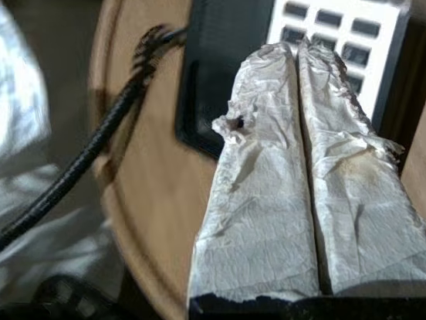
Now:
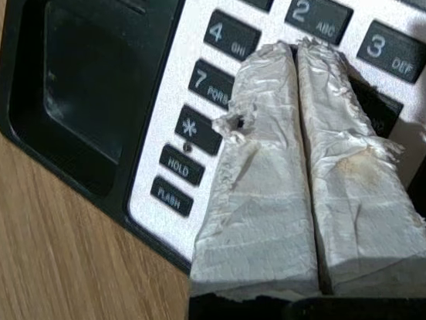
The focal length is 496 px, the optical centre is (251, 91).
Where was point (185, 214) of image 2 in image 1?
hidden
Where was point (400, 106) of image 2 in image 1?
[363, 78]
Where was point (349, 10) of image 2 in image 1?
[334, 40]
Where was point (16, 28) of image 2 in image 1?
[185, 80]
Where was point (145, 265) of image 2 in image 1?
hidden
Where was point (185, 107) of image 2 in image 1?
hidden
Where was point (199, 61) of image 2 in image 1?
hidden
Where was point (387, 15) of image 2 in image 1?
[350, 39]
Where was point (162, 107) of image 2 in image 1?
hidden
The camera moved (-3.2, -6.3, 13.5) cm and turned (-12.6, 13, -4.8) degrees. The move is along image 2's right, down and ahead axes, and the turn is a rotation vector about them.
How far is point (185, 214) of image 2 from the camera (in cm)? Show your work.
Same point in image 1: hidden, so can't triangulate
Depth by eye ≈ 15.2 cm
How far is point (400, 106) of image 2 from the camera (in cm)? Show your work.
Same point in image 1: (363, 78)
Lens distortion: small
With the camera's turn undone = (363, 78) rotated by (12.6, -13, 4.8) degrees = (255, -27)
Disparity in x = 255 − 400 = -145 px
Pixels from centre = 255 − 251 = 4 px
Depth = (focal length × move right − pixels from centre × move ahead) / disparity = (496 × (-3.2) − 4 × 13.5) / (-145) = (-1587.2 − 54) / (-145) = -1641.2 / (-145) = 11.3 cm
